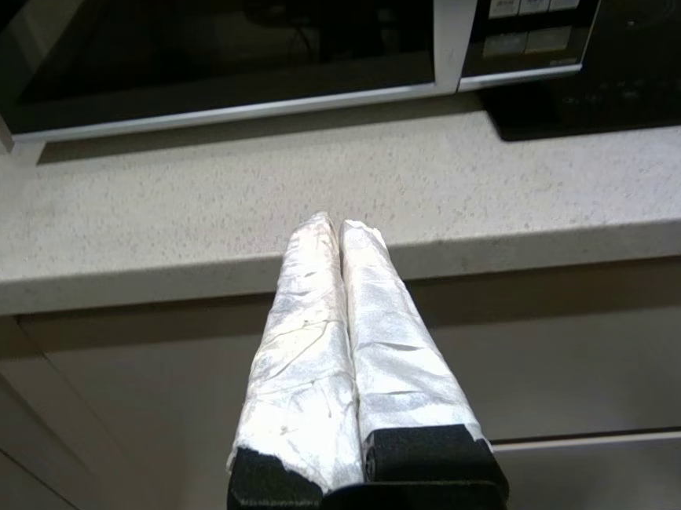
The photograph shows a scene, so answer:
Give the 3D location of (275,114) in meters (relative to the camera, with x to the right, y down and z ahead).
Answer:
(-0.057, -0.118, 0.428)

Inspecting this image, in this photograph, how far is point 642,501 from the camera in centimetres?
84.2

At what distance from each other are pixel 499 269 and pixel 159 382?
1.037 feet

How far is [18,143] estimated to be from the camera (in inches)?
18.00

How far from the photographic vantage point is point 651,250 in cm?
37.6

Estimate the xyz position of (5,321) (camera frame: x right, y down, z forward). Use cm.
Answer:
(-26.9, 5.3, 38.2)

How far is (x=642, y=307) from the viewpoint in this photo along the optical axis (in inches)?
17.93

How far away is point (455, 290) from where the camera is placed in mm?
413

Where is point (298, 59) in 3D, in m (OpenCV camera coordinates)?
(-0.034, -0.154, 0.402)

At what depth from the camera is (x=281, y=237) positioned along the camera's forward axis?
0.359 meters

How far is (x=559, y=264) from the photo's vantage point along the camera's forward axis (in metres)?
0.378

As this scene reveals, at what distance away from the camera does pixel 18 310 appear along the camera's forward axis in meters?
0.355

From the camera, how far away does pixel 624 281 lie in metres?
0.424
